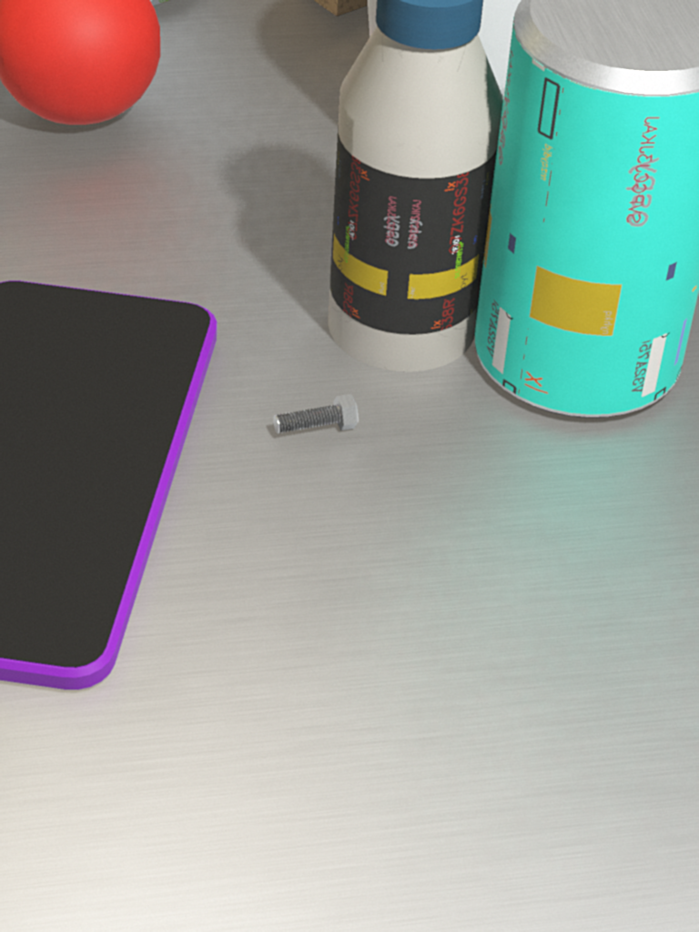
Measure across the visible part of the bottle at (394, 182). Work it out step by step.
Actual size ~ 4.7 cm
Endpoints: (335, 179), (491, 188)
Size in the image = sqrt((491 - 335)**2 + (188 - 179)**2) = 156 px
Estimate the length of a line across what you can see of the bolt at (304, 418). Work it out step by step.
Actual size ~ 2.6 cm
Endpoints: (274, 424), (357, 410)
Size in the image = sqrt((357 - 274)**2 + (424 - 410)**2) = 84 px
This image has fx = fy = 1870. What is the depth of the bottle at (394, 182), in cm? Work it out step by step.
Depth = focal length * actual size / size in the image = 1870 * 4.7 / 156 = 56.3 cm
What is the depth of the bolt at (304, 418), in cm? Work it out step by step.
Depth = focal length * actual size / size in the image = 1870 * 2.6 / 84 = 57.9 cm
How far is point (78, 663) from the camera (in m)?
0.482
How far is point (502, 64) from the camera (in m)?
0.617
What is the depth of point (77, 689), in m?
0.484
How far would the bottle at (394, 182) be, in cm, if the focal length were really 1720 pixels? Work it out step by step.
Depth = focal length * actual size / size in the image = 1720 * 4.7 / 156 = 51.8 cm
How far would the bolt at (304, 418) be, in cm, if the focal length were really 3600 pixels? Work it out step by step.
Depth = focal length * actual size / size in the image = 3600 * 2.6 / 84 = 111.4 cm
